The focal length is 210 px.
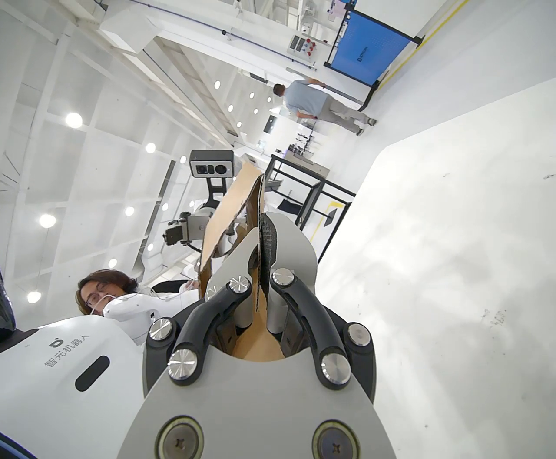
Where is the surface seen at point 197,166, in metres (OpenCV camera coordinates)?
(-0.103, -0.085, 0.314)

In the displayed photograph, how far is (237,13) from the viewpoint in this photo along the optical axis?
293.7cm

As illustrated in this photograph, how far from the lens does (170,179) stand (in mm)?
4662

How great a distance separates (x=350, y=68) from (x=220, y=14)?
225.1cm

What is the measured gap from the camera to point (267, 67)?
335.1 centimetres

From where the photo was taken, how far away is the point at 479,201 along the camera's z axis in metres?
0.270

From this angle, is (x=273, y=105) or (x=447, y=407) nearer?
(x=447, y=407)

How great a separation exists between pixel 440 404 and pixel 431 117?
223.1 centimetres

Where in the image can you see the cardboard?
[225,217]

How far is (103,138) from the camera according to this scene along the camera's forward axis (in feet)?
9.828

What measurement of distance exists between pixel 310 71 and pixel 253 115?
7.897 feet

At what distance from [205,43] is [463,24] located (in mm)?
3205

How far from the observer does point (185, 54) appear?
3.361 meters

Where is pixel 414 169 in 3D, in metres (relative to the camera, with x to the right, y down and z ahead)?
(0.343, -0.124, 0.463)

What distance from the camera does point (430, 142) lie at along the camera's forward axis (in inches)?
17.33

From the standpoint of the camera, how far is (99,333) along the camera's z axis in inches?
14.92

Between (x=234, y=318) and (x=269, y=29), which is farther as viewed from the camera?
(x=269, y=29)

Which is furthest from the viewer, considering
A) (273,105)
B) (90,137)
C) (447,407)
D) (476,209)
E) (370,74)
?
(273,105)
